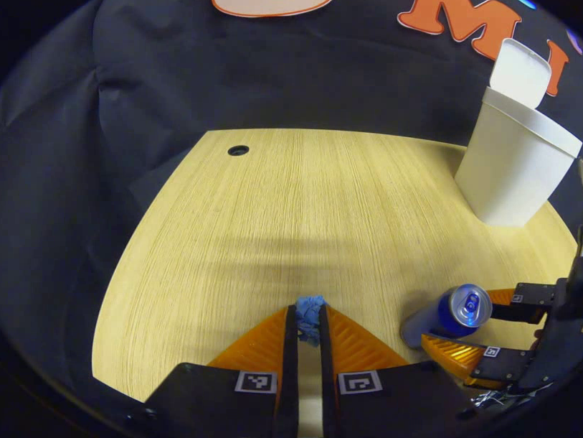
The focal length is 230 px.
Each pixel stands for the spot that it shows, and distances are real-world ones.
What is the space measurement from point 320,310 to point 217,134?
1.791ft

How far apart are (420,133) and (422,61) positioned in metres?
0.247

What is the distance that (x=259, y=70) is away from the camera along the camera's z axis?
410mm

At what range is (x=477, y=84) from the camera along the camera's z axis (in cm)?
35.4

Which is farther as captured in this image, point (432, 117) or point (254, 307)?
point (432, 117)

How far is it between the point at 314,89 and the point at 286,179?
0.917ft

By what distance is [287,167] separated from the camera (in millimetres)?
413

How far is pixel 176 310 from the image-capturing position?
22.0 centimetres

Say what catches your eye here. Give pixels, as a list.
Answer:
- pale wooden tabletop (292,222)
- white garbage bin (518,164)
- blue pop can (449,314)

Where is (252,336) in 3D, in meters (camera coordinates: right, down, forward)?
(-0.020, 0.066, 0.099)

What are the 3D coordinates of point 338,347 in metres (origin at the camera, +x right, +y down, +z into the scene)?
(0.020, 0.067, 0.089)

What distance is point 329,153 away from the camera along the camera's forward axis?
1.482ft

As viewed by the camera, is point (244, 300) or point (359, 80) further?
point (359, 80)

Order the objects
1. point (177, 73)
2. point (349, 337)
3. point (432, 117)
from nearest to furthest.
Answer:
point (349, 337) → point (177, 73) → point (432, 117)

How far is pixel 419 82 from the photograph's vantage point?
404mm

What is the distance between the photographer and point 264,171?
40.6cm

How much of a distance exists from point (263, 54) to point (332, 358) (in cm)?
55.9

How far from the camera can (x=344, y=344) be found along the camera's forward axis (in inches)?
3.55
